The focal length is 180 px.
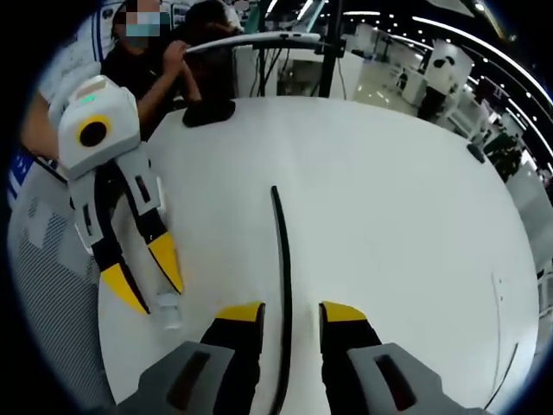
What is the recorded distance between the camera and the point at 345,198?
20.1 cm

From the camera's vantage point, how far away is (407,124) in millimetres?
344

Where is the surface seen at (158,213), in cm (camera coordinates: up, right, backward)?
(0.1, -10.1, -12.2)

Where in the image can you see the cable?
(282, 260)

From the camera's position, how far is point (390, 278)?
153 millimetres

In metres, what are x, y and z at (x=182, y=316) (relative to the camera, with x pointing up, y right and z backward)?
(-0.089, -0.090, -0.125)

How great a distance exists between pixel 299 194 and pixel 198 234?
11.5cm

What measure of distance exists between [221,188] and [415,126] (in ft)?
1.581

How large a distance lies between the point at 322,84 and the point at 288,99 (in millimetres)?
191

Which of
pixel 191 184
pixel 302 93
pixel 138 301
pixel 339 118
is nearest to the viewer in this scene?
pixel 138 301

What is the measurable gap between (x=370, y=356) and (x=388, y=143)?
330 millimetres

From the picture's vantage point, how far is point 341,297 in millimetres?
144

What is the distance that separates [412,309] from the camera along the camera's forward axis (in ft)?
0.442

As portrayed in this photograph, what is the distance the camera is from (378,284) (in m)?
0.150

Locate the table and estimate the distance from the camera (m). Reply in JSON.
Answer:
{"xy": [216, 173], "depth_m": 0.211}

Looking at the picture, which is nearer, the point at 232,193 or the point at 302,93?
the point at 232,193

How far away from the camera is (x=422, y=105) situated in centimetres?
203.3

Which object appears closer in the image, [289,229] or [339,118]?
[289,229]

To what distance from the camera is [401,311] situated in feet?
0.441
